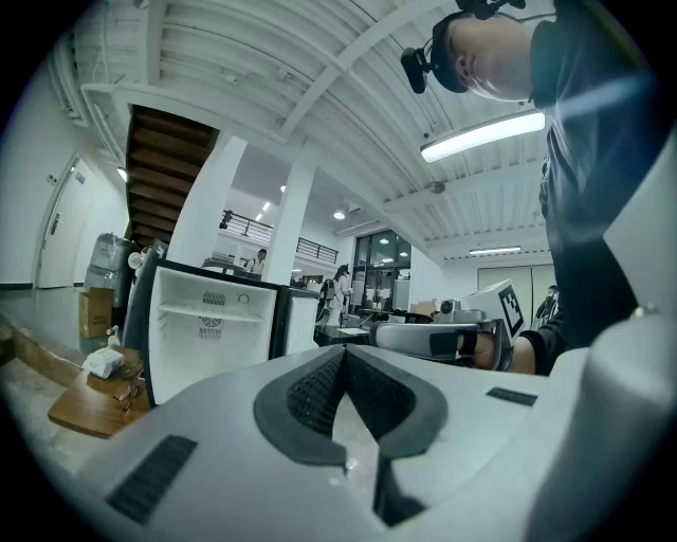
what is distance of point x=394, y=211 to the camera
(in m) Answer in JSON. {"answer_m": 2.60}
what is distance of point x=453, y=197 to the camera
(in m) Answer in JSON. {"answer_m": 2.10}
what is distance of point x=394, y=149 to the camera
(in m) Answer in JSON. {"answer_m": 1.59}
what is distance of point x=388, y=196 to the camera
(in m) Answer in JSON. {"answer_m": 2.50}
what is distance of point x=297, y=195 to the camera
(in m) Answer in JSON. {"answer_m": 1.53}
